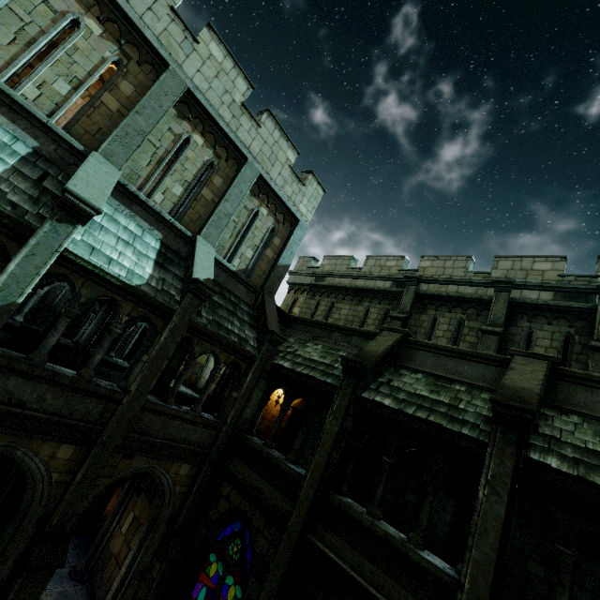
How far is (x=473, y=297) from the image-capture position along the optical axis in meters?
11.8

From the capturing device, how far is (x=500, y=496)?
17.0 feet

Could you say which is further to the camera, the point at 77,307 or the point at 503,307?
the point at 503,307

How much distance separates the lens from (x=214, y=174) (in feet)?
32.3

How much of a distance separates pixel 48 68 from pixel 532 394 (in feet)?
41.0

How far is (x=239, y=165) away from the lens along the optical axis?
10398 mm

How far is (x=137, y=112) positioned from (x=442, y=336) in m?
12.6

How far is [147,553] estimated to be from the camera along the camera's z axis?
27.0 feet

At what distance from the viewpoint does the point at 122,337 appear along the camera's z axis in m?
12.4

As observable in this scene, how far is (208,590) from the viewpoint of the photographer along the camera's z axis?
11.6 metres

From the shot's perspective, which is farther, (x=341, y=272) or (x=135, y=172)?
(x=341, y=272)

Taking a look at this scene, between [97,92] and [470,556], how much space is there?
40.9ft

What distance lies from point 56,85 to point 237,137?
15.8 ft

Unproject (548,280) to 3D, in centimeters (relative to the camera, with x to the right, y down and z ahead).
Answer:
(883, -68, 1065)

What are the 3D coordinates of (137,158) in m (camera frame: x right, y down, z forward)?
(-4.43, -3.85, 8.18)

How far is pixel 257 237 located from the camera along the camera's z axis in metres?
11.3

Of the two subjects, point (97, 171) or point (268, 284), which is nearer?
point (97, 171)

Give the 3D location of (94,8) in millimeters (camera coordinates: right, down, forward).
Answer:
(-4936, -6982, 7195)

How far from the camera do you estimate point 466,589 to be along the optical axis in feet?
16.0

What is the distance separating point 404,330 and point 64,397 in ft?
29.0

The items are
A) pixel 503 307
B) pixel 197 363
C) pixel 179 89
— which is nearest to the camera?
pixel 179 89

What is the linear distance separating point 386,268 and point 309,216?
493 centimetres

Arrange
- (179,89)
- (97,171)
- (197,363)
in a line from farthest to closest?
(197,363) > (179,89) > (97,171)
